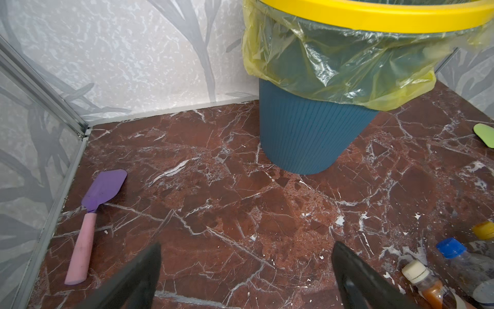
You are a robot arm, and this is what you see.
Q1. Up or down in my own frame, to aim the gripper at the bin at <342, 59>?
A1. up

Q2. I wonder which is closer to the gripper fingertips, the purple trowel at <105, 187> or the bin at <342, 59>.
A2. the bin

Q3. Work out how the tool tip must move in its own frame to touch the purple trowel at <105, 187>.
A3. left 11.4 inches, then down 5.2 inches, then forward 9.3 inches

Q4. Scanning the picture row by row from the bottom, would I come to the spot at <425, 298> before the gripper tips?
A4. yes

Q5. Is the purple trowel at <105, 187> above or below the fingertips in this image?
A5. above

